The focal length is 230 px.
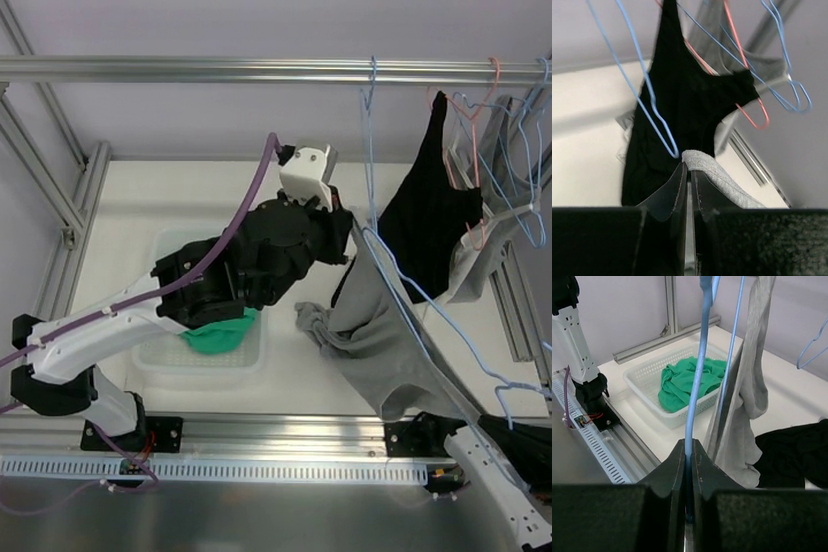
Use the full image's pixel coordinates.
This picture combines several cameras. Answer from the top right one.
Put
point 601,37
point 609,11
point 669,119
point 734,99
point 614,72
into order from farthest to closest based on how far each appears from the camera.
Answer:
1. point 614,72
2. point 601,37
3. point 609,11
4. point 669,119
5. point 734,99

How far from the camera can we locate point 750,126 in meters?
0.799

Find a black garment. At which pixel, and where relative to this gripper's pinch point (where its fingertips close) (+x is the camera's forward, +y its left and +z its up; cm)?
(679,115), offset (40.8, 2.6, 7.5)

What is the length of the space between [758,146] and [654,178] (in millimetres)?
406

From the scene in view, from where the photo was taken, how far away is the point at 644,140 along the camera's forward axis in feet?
1.964

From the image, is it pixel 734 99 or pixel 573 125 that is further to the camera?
pixel 573 125

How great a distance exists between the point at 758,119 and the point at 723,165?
0.203 m

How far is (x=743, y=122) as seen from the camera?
815 millimetres

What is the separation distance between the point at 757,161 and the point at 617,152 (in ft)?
1.398

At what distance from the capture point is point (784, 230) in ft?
0.104

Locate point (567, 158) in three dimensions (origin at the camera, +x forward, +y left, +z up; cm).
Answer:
(56.3, 30.6, -5.3)

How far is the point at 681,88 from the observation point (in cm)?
52.3

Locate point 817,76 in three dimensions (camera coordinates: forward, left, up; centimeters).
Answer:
(56.1, -32.0, 15.5)

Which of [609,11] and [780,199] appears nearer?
[609,11]

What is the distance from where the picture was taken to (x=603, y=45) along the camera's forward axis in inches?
28.40

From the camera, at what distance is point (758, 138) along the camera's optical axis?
787 mm

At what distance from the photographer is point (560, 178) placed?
535 mm

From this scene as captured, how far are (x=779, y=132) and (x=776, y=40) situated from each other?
0.280 m

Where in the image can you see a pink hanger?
(767,118)
